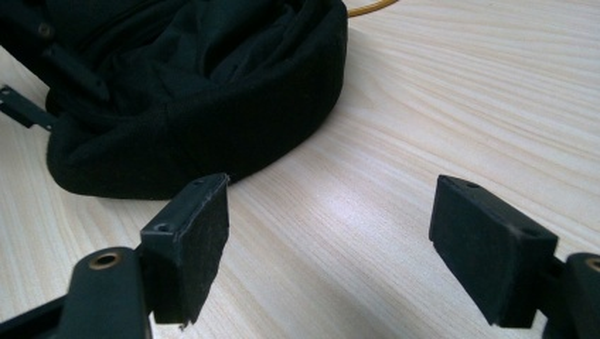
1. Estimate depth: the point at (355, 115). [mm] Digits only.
201
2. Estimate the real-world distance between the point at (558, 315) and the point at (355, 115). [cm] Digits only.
15.5
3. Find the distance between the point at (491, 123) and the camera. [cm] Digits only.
17.9
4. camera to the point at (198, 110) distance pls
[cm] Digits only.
14.1
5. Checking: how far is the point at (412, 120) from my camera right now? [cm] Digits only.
19.0
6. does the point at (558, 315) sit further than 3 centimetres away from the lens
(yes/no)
yes
